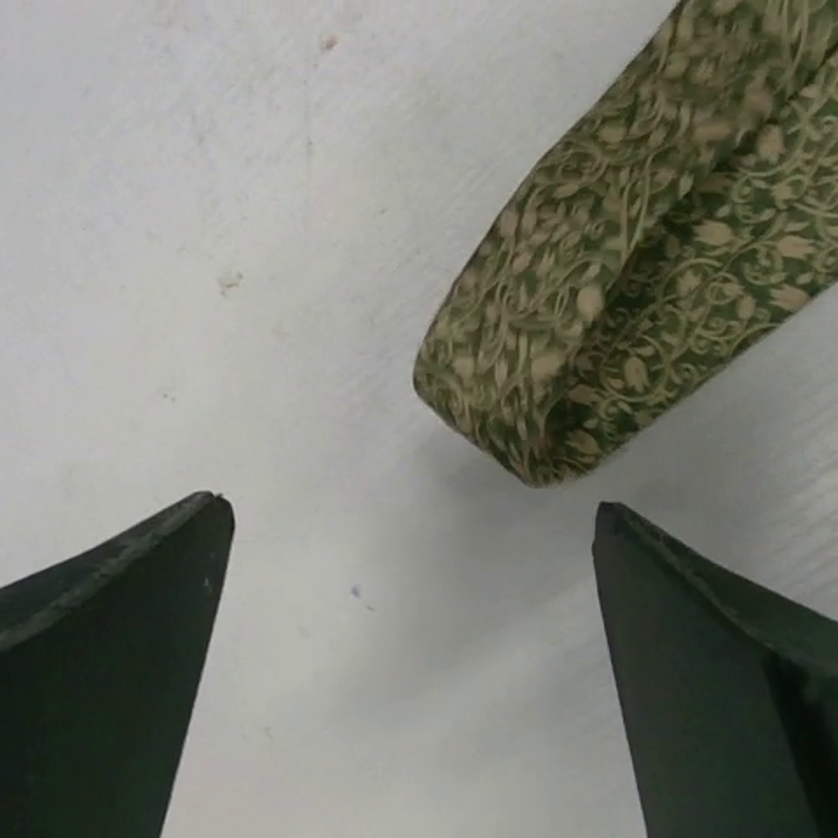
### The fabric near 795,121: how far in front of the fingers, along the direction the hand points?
approx. 77 mm

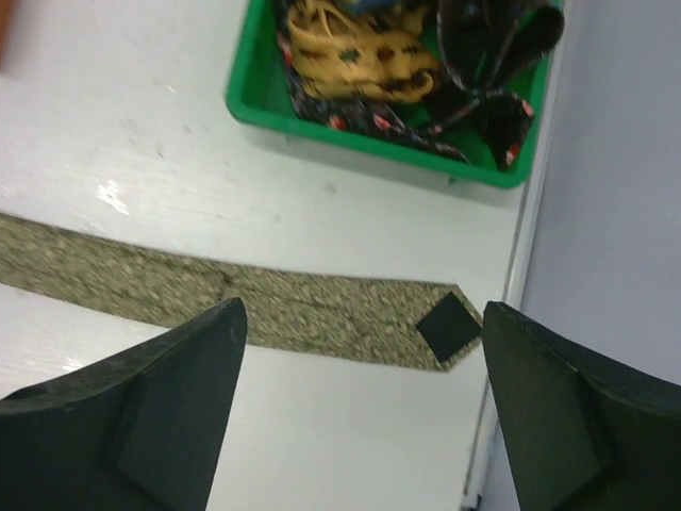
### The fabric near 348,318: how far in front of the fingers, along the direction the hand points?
approx. 138 mm

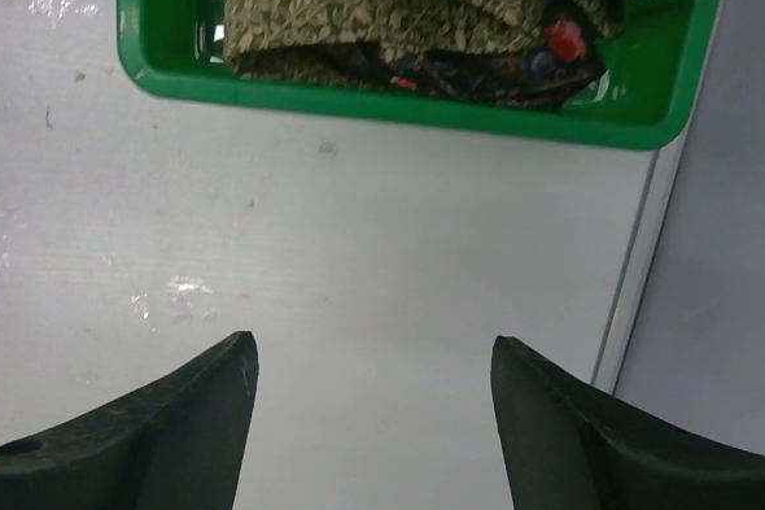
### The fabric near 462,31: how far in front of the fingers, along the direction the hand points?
approx. 152 mm

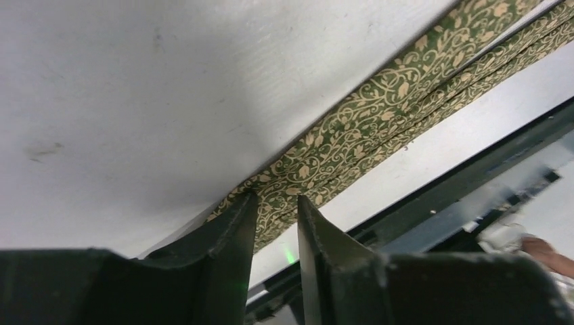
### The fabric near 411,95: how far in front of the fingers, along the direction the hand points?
approx. 34 mm

